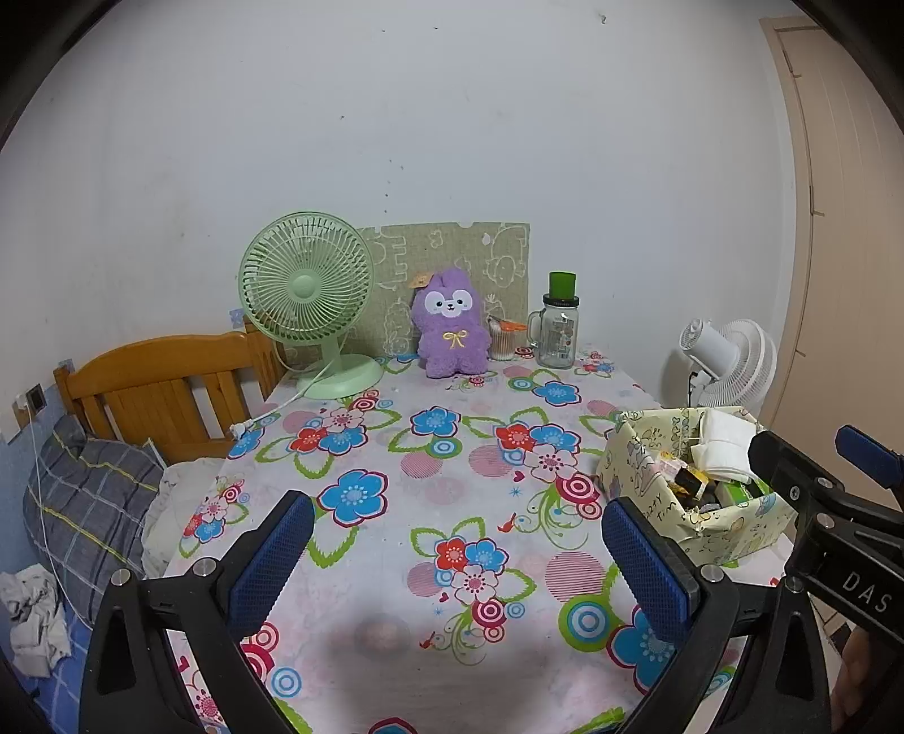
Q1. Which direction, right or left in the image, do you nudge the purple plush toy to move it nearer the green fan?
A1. Left.

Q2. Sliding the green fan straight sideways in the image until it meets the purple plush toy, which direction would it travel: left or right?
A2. Right.

